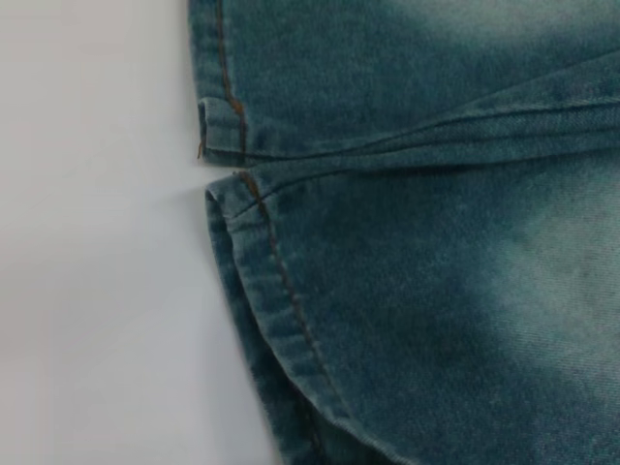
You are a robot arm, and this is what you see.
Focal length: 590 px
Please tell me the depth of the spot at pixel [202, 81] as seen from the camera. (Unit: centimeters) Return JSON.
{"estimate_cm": 24.8}
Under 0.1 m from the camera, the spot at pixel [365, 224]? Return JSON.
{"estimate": false}
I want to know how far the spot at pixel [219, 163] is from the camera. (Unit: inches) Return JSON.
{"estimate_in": 9.6}
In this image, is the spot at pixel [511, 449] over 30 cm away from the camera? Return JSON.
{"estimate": false}
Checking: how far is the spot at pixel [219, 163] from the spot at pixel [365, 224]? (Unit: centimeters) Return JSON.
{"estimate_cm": 6.6}
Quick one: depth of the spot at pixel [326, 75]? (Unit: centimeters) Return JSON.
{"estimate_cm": 24.4}
